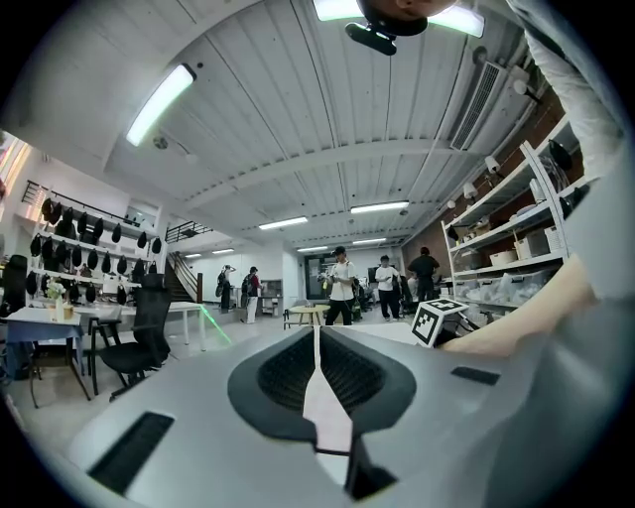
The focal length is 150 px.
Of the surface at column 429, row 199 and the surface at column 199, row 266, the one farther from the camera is the surface at column 199, row 266.
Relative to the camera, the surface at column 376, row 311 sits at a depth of 4.9 m.
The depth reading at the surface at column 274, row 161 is 2.1 m.
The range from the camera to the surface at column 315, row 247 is 5.4 m.
